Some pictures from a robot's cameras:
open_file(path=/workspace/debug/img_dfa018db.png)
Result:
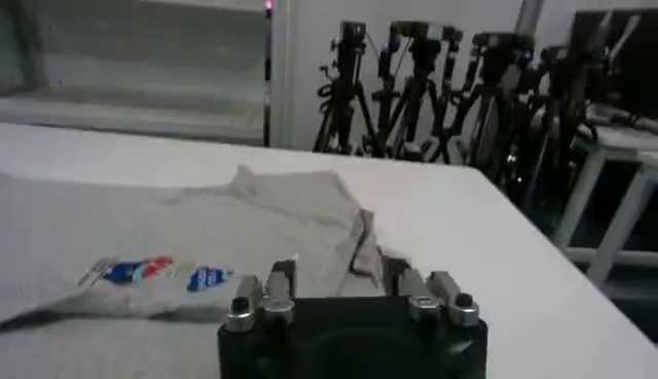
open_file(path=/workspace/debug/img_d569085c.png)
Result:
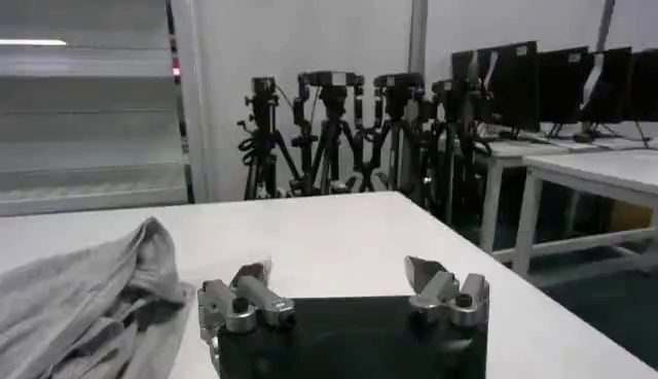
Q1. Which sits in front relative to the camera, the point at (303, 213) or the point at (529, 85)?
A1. point at (303, 213)

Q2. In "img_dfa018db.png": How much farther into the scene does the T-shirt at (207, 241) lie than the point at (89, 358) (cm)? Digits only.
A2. 14.6

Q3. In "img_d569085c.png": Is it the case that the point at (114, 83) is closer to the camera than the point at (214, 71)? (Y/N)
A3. Y

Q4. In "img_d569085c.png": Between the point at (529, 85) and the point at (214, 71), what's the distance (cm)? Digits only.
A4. 131.6

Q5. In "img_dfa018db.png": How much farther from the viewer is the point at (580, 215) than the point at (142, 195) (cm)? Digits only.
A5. 79.5

